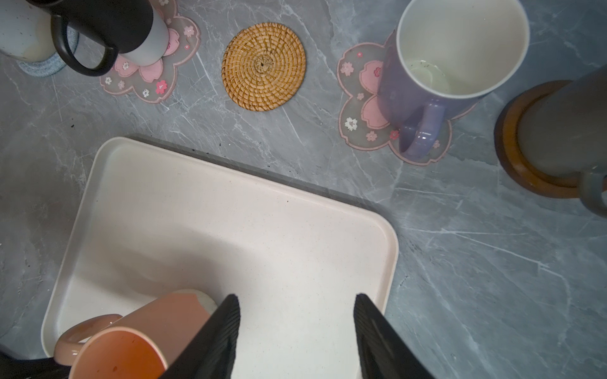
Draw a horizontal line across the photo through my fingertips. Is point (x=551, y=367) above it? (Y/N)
N
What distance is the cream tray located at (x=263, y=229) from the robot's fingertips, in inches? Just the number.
6.2
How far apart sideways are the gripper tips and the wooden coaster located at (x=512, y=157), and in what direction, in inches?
right by 8.5
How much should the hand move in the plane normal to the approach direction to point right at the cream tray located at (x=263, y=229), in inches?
left by 1.4, then down by 2.7
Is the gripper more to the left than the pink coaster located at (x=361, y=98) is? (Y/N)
Y
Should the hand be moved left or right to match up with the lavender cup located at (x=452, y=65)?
right
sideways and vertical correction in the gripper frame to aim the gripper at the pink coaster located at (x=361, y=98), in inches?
right by 3.0, then up by 2.3
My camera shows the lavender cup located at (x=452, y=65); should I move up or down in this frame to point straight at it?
up
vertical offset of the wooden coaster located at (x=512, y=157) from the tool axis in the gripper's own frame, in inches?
up by 0.6
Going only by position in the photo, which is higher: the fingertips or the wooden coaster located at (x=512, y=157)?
the wooden coaster located at (x=512, y=157)
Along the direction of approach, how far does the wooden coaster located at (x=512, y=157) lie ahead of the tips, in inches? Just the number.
5.3
